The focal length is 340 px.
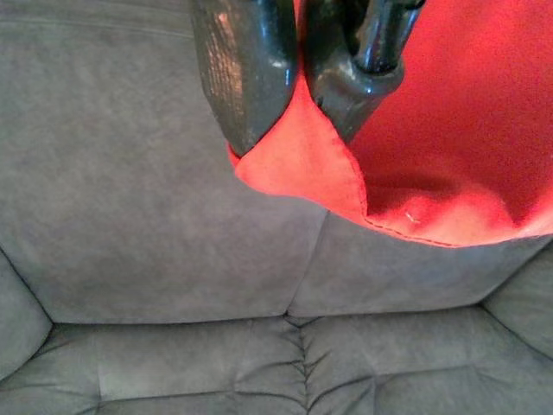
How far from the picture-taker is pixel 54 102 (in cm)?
35.7

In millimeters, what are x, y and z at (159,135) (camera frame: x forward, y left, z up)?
(392, 136, 82)

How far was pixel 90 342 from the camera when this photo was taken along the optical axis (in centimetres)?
63.4

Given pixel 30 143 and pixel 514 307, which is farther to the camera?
pixel 514 307

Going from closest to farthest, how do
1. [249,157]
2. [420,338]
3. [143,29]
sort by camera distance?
[249,157], [143,29], [420,338]

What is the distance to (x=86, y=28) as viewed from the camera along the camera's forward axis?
35.0 centimetres

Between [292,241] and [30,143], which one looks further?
[292,241]

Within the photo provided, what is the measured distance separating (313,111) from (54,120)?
39.9cm

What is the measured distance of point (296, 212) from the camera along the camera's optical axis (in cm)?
50.8

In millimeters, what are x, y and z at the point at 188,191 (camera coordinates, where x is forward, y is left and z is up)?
(440, 114, 20)

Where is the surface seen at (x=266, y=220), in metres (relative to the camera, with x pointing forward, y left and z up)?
(0.501, 0.017, -0.019)

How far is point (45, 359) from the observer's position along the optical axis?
23.98 inches

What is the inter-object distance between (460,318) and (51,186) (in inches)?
33.84

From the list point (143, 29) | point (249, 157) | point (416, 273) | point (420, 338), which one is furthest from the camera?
point (420, 338)

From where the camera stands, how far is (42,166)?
39.0 cm

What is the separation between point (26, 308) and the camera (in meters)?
0.556

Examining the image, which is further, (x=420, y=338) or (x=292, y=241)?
(x=420, y=338)

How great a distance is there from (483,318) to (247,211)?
2.251 feet

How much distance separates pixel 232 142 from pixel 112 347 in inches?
27.51

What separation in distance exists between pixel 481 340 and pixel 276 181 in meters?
0.907

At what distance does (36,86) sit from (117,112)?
0.257 ft

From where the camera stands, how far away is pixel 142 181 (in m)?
0.419

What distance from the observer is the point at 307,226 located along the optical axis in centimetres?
53.8
